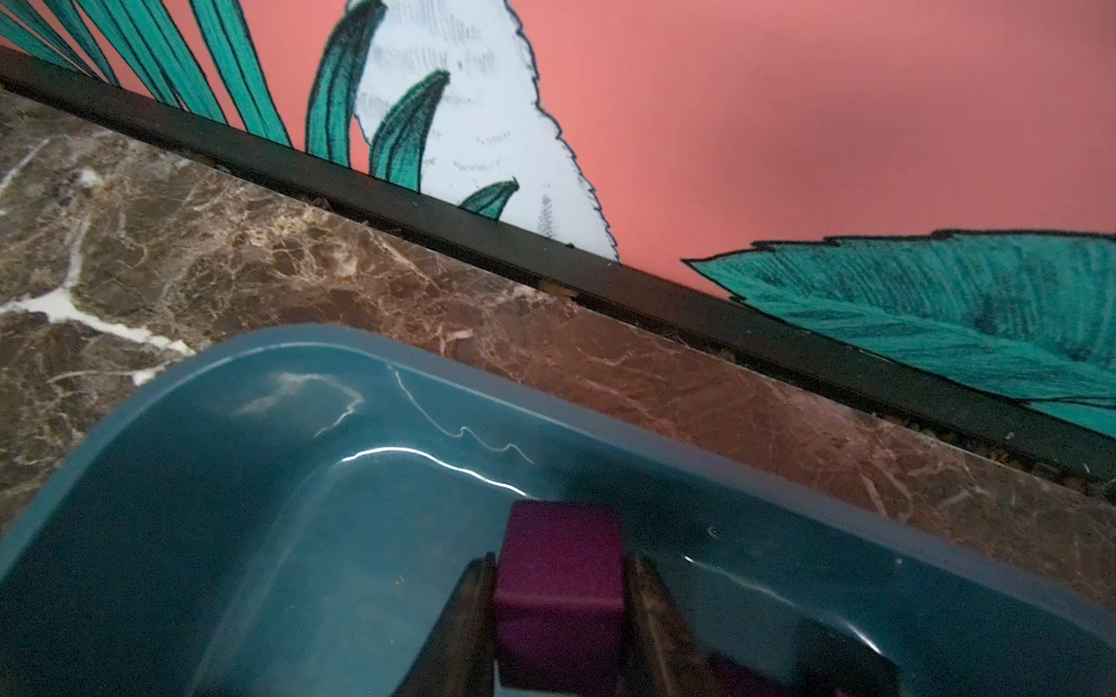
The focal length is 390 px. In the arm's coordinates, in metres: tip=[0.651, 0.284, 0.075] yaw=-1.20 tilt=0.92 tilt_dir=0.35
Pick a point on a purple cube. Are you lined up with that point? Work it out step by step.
Purple cube: pixel (559, 597)
Going straight down, the gripper lands at: (555, 581)
Error right in the picture ≈ 0.000 m
Error up in the picture ≈ -0.002 m
Picture right, in the arm's axes = (cos(yaw), sin(yaw)) = (cos(-1.20), sin(-1.20)) = (0.362, -0.932)
Picture up, in the arm's axes = (-sin(yaw), cos(yaw)) = (0.932, 0.362)
Move = error right × picture right + error up × picture up = 0.000 × (0.362, -0.932) + (-0.002) × (0.932, 0.362) = (-0.002, -0.001) m
Goal = tip + move = (0.651, 0.284) + (-0.002, -0.001) = (0.649, 0.283) m
Length of the move = √((-0.002)² + (-0.001)²) = 0.002 m
Lined up (within 0.02 m)? 0.002 < 0.02, so yes
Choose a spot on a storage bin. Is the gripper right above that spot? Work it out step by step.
Storage bin: pixel (241, 482)
Going straight down, the gripper lands at: (555, 581)
Error right in the picture ≈ -0.093 m
Error up in the picture ≈ 0.022 m
Picture right, in the arm's axes = (cos(yaw), sin(yaw)) = (cos(-1.20), sin(-1.20)) = (0.362, -0.932)
Picture up, in the arm's axes = (-sin(yaw), cos(yaw)) = (0.932, 0.362)
Move = error right × picture right + error up × picture up = -0.093 × (0.362, -0.932) + 0.022 × (0.932, 0.362) = (-0.013, 0.095) m
Goal = tip + move = (0.651, 0.284) + (-0.013, 0.095) = (0.638, 0.379) m
Length of the move = √((-0.013)² + 0.095²) = 0.096 m
Lined up (within 0.02 m)? 0.096 ≥ 0.02, so no
